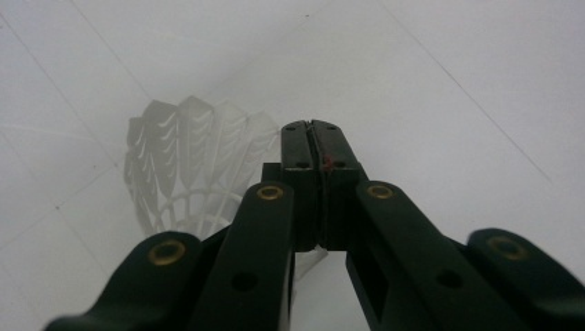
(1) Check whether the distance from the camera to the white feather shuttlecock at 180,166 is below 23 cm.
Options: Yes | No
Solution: Yes
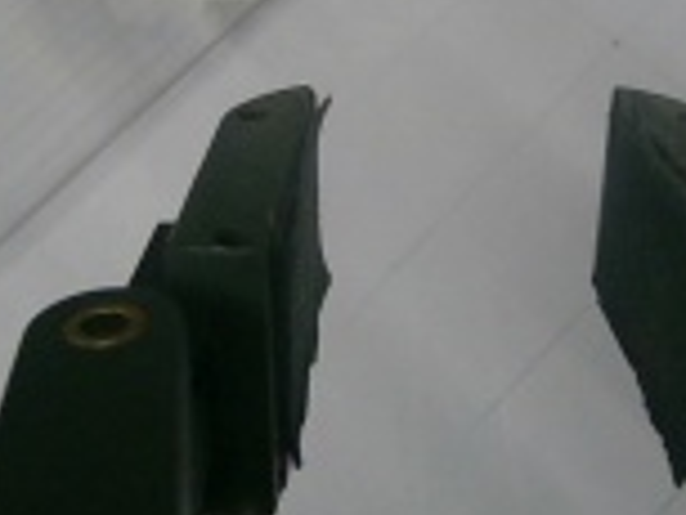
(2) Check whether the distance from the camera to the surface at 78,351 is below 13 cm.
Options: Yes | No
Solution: Yes
